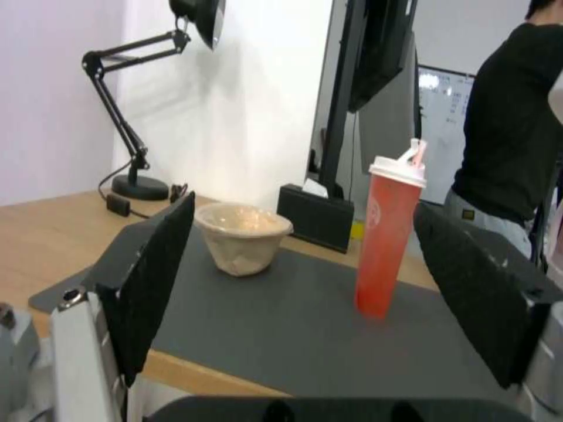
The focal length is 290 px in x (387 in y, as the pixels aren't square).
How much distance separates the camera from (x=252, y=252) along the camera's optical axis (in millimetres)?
458

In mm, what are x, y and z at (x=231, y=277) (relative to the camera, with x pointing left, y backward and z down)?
(80, -475, 84)

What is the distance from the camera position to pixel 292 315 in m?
0.409

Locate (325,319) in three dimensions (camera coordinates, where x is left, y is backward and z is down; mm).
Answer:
(-68, -418, 121)

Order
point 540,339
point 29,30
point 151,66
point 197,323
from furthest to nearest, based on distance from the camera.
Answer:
point 151,66, point 29,30, point 197,323, point 540,339

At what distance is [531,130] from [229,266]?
1.227 meters

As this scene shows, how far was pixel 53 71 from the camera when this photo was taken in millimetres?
782

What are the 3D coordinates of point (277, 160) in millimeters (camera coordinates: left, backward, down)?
(10, -935, -124)

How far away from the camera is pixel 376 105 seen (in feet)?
6.645

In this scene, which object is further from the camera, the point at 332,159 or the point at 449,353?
the point at 332,159

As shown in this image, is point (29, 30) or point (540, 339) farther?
point (29, 30)

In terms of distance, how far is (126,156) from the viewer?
3.278 feet

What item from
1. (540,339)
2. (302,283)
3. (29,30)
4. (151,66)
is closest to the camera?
(540,339)

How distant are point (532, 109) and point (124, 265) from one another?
55.91 inches

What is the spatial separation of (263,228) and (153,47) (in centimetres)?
70.9

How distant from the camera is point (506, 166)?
3.642 feet

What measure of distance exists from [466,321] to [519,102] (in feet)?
4.389

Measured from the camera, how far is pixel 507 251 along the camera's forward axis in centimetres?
9.0

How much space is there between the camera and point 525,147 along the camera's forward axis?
1073mm

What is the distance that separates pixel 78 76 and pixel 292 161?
67.4cm

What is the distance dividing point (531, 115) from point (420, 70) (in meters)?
1.947

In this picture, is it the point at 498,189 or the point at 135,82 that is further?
the point at 498,189

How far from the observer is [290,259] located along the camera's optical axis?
1.992 feet
